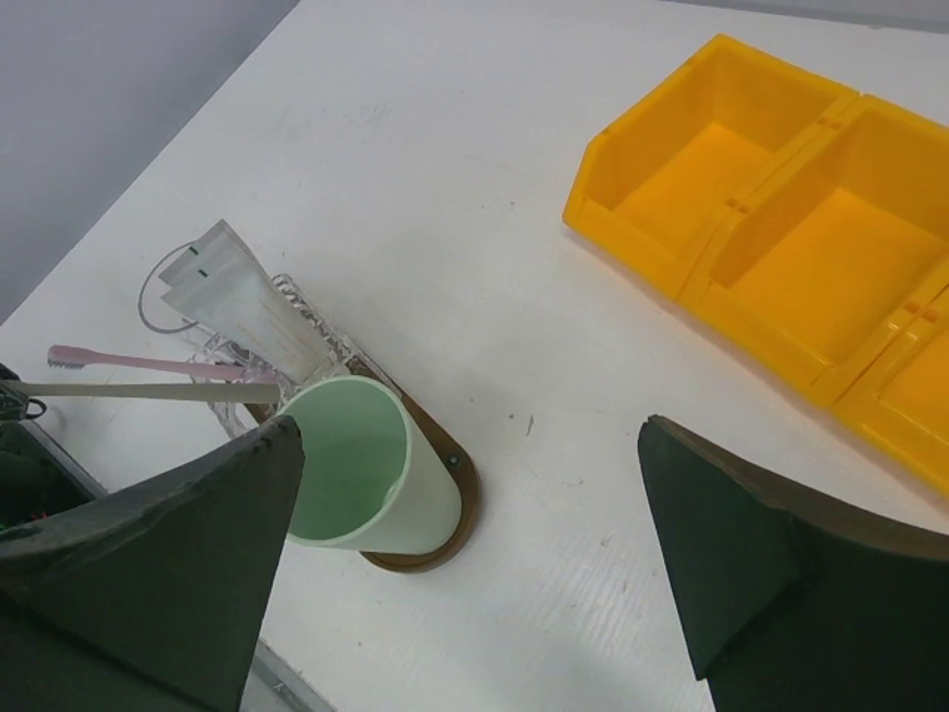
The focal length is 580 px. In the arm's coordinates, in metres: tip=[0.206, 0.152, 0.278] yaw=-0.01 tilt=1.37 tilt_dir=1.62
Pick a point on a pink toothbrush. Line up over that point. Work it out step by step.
Pink toothbrush: pixel (64, 356)
Going straight down, the gripper lands at: (583, 567)
Error right in the image ≈ -0.287 m
Error up in the image ≈ 0.108 m
Image right, in the arm's axes = (cos(yaw), sin(yaw)) = (cos(-0.01), sin(-0.01)) = (1.000, -0.010)
Image up, in the arm's axes = (-sin(yaw), cos(yaw)) = (0.010, 1.000)
Move = error right * image right + error up * image up = -0.287 * (1.000, -0.010) + 0.108 * (0.010, 1.000) = (-0.286, 0.111) m
Goal = tip + move = (0.206, 0.152) + (-0.286, 0.111) = (-0.080, 0.263) m
Distance to move = sqrt((-0.286)^2 + 0.111^2) = 0.307 m
Lined up before the move (within 0.02 m)? 0.307 >= 0.02, so no
